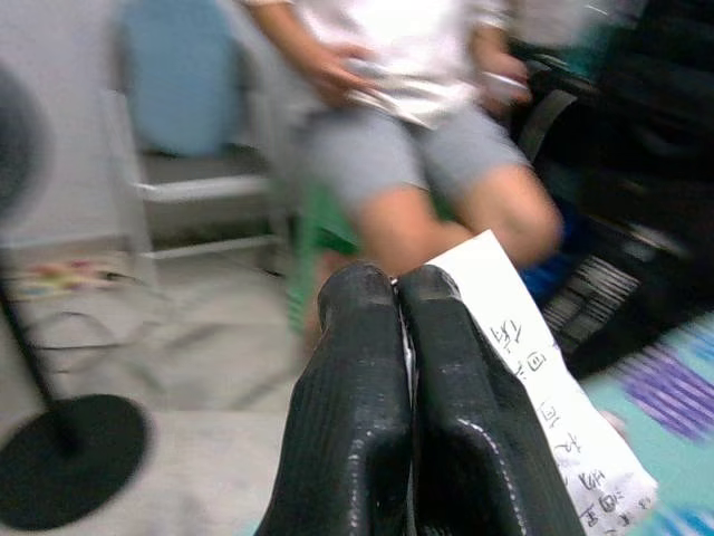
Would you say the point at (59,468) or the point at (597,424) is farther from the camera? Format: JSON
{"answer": "point at (59,468)"}
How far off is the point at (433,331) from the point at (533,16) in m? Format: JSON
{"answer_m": 1.313}
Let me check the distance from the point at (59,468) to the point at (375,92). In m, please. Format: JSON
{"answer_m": 0.938}
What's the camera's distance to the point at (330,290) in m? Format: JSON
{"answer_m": 0.087}
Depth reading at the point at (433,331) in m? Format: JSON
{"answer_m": 0.070}
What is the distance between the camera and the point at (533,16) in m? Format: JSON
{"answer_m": 1.127}
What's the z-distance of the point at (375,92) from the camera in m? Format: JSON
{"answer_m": 0.817}
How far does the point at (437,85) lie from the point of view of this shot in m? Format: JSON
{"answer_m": 0.855}
